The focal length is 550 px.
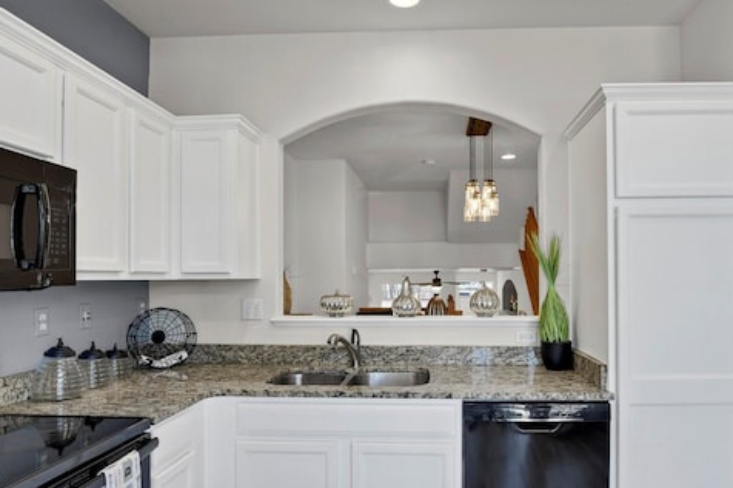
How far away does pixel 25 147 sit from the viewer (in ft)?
6.11

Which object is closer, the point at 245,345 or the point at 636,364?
the point at 636,364

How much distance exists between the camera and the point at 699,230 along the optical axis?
212 centimetres

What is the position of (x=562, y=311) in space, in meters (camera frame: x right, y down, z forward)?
(0.98, 0.34, 2.67)

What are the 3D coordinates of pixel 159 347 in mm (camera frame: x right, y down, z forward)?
(-1038, 525, 2851)

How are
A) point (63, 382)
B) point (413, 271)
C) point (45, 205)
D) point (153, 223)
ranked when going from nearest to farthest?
point (45, 205)
point (63, 382)
point (153, 223)
point (413, 271)

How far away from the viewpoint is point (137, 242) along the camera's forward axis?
249cm

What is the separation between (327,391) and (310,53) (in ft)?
6.07

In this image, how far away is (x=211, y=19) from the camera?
2.97 metres

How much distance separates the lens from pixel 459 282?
7344 millimetres

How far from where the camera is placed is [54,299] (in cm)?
240

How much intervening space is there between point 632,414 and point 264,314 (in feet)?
6.22

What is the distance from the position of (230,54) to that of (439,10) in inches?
46.6

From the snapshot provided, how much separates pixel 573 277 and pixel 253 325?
1.72m

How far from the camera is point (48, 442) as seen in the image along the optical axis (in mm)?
1616

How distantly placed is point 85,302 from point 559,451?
2185 millimetres

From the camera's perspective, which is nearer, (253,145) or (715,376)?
(715,376)

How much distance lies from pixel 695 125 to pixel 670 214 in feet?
1.21

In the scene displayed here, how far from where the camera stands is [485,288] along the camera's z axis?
9.61 ft

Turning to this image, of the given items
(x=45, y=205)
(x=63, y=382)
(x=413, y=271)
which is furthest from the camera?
(x=413, y=271)

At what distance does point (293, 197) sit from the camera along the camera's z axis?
19.6 feet

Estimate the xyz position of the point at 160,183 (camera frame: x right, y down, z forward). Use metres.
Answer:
(-0.95, -0.28, 2.69)

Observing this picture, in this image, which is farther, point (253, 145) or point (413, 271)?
point (413, 271)
